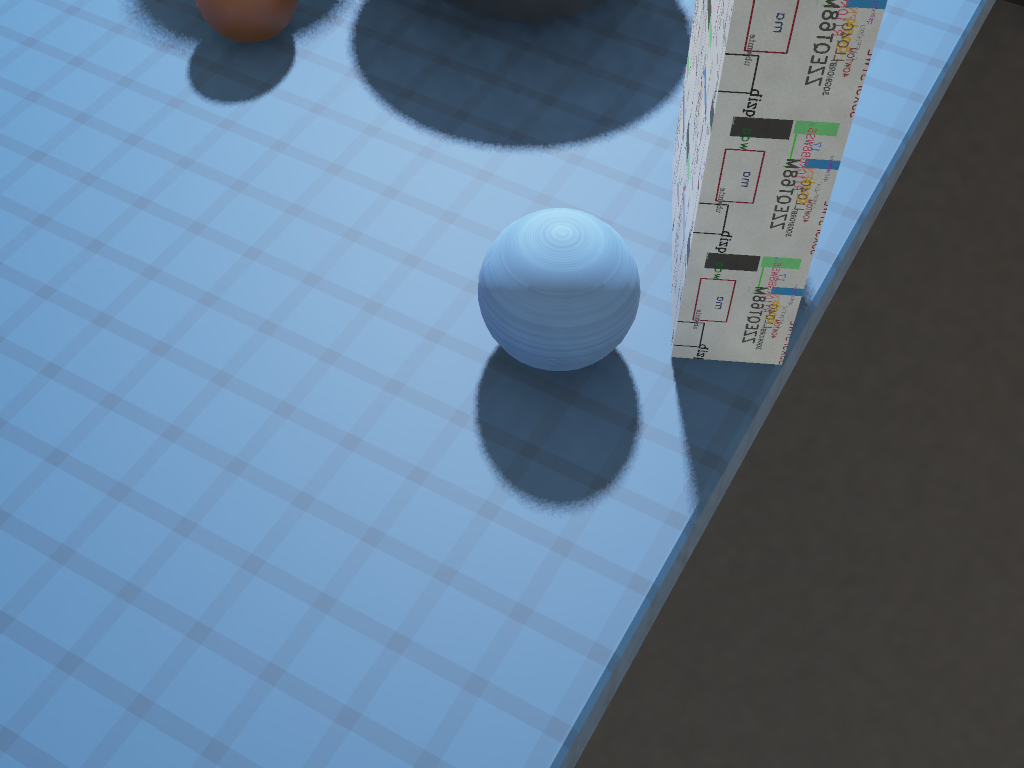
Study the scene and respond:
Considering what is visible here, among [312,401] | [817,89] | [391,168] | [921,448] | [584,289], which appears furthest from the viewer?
[921,448]

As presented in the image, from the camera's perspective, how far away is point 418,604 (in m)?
0.37

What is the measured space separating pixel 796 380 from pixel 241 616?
98.9 centimetres

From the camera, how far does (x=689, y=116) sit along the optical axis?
42.0cm

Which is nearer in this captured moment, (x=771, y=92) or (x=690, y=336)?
(x=771, y=92)

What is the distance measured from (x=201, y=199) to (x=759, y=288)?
213 mm

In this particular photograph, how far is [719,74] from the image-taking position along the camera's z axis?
33.4 centimetres

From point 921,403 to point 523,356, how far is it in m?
0.96

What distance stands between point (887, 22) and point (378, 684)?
367 mm

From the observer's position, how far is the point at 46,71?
514 mm

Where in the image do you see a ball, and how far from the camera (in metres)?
(559, 289), 0.381 metres

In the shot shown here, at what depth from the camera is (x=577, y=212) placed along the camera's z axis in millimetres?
397

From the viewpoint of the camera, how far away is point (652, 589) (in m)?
0.37

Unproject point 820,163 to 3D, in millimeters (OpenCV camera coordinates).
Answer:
(87, -62, 351)

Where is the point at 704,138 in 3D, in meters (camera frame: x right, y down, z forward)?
(0.056, -0.071, 0.362)

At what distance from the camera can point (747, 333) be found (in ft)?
1.35

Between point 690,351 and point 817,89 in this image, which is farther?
point 690,351

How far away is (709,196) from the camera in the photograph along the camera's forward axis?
0.36 meters
